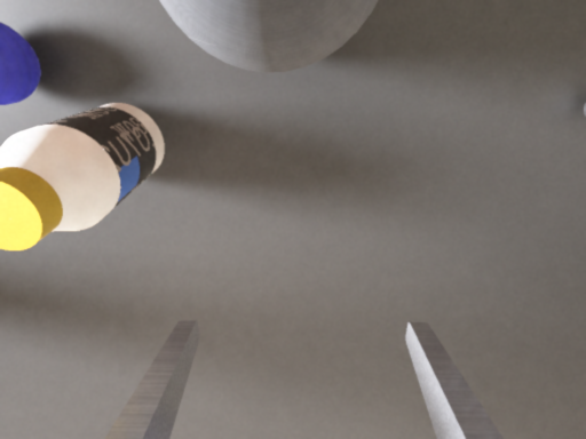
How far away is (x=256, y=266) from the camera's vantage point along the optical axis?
0.869ft

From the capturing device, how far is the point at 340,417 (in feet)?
1.16

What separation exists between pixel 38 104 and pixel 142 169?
3.41 inches

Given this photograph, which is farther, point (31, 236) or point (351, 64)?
point (351, 64)

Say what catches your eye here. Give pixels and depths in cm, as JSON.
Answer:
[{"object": "bottle", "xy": [73, 172], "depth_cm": 14.2}]

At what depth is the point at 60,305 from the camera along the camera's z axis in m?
0.28

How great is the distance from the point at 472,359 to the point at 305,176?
0.776 feet

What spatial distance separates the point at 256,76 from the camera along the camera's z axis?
0.20 metres

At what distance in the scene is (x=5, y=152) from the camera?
13.8 centimetres

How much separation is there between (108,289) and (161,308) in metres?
0.04

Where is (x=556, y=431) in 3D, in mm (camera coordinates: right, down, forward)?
(281, 226, 361)

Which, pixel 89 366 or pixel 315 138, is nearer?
pixel 315 138

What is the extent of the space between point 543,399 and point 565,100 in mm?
296

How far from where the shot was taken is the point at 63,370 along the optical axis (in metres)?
0.32

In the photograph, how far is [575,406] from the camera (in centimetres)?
34.2

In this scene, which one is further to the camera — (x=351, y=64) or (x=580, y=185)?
(x=580, y=185)

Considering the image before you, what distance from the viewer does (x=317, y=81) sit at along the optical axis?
203mm

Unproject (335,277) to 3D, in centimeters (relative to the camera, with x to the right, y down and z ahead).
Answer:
(3.4, 4.6, 26.9)
